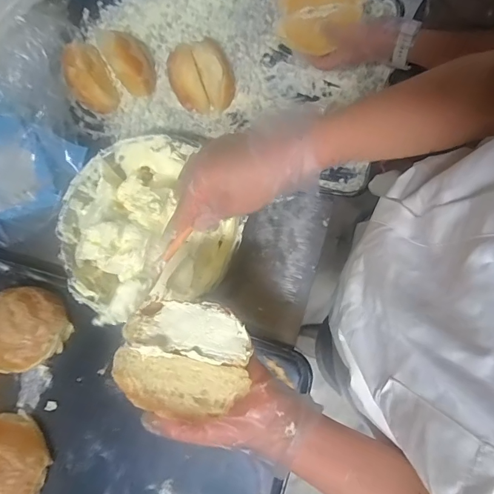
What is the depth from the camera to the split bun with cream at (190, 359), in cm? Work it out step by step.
Edge pixels: (113, 356), (252, 356)
Physical span parallel to the image plane ≈ 13.7 cm
Span in the image = 252 − 113 = 139 px
Focal length ≈ 390 px
Distance from the camera = focal length × physical span ÷ span in the image = 390 × 13.7 ÷ 139 = 38.4 cm
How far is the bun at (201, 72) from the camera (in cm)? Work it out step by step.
Edge pixels: (205, 38), (205, 114)
Physical span parallel to the image plane ≈ 13.0 cm
Span in the image = 114 − 38 = 76 px
Distance from the camera = focal length × physical span ÷ span in the image = 390 × 13.0 ÷ 76 = 66.7 cm
